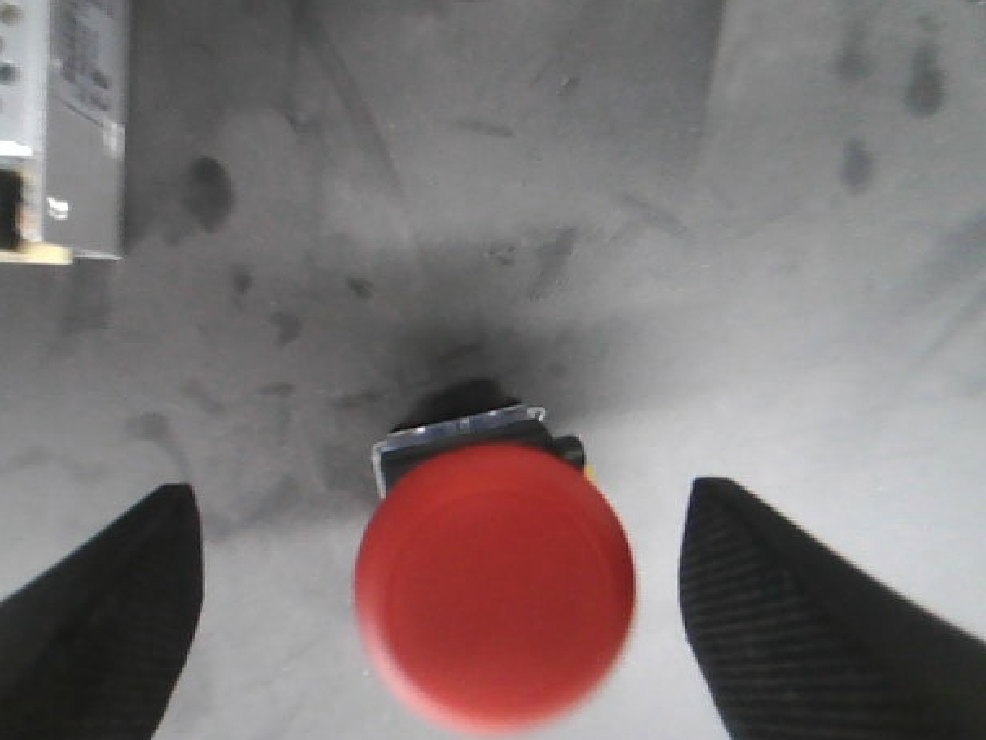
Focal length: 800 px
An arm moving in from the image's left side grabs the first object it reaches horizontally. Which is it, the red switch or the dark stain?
The red switch.
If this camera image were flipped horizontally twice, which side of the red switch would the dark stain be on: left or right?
Right.
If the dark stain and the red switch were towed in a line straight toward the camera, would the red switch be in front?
Yes.
